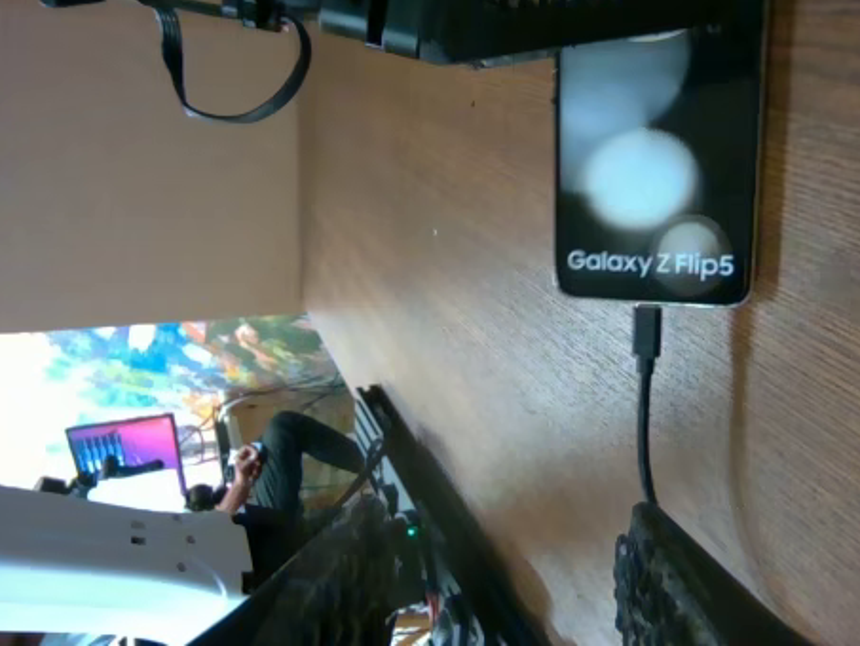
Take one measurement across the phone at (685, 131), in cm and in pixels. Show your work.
Actual size: about 7.3 cm
Endpoints: (557, 125), (760, 135)
Size in pixels = sqrt((760 - 557)^2 + (135 - 125)^2) = 203 px
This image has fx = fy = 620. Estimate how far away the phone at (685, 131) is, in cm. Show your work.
Depth = focal length * actual size / size in pixels = 620 * 7.3 / 203 = 22.3 cm
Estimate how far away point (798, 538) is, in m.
0.204
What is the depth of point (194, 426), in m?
2.322
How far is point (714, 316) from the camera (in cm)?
22.7
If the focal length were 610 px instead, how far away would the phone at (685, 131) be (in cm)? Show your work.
Depth = focal length * actual size / size in pixels = 610 * 7.3 / 203 = 21.9 cm
